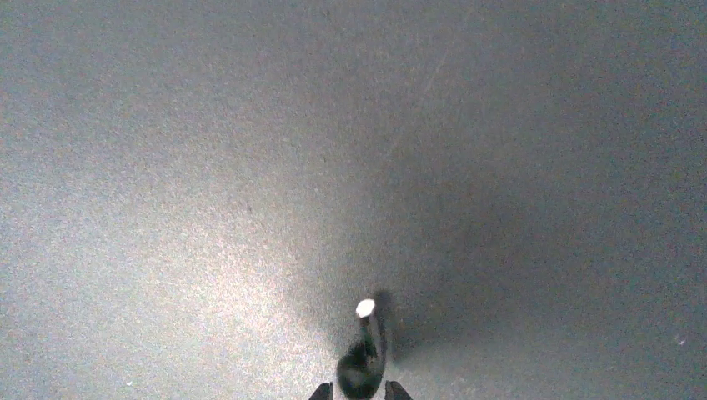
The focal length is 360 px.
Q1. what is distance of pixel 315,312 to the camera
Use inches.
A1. Looks like 4.8 inches.

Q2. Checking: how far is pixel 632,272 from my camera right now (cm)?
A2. Close to 11.1 centimetres.

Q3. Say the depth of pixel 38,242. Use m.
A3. Pixel 38,242 sits about 0.133 metres away.

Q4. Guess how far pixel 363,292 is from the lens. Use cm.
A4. Maybe 12.0 centimetres.

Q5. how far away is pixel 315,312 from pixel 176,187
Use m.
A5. Around 0.065 metres.

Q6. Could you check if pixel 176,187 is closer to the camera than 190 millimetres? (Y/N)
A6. Y

